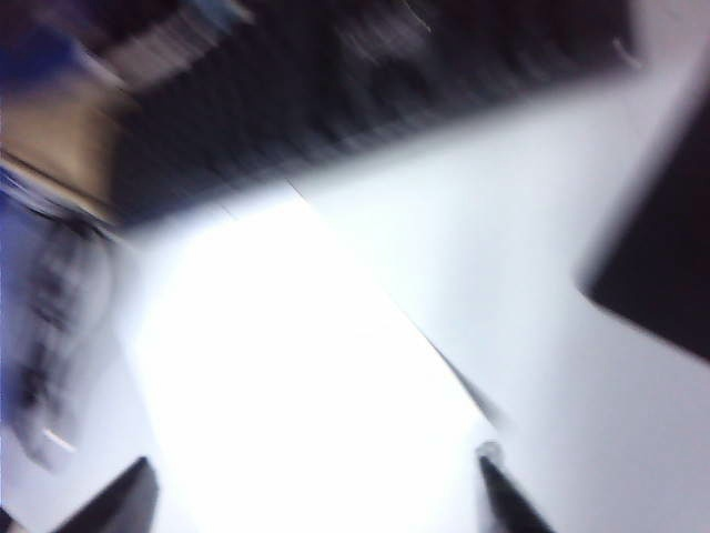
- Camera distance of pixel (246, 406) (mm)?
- Roughly 337 millimetres.
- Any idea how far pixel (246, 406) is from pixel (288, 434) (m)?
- Roughly 0.045 metres.
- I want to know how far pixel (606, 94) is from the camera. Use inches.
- Roughly 8.5 inches.
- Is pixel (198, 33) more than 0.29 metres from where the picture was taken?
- Yes.
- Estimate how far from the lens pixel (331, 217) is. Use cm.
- Roughly 31.7 centimetres.
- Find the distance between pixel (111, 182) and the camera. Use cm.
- Roughly 46.8 centimetres.
